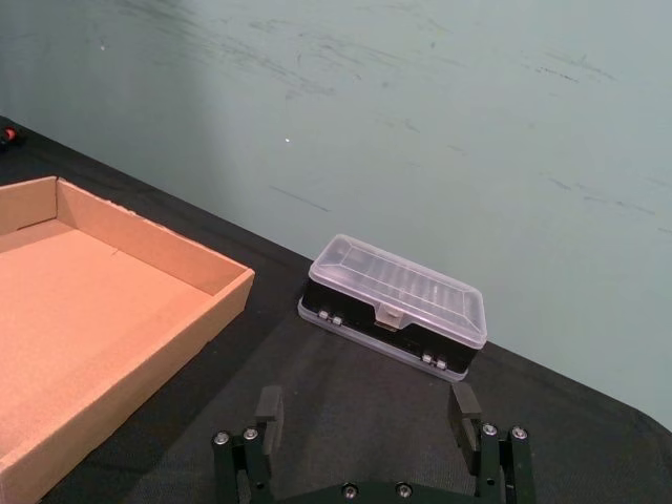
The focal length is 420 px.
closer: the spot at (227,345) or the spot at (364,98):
spot at (227,345)
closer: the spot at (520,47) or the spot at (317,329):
spot at (317,329)
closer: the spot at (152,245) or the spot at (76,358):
spot at (76,358)
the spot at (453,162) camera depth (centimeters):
62
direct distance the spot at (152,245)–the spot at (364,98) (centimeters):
42
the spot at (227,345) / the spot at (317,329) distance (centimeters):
8
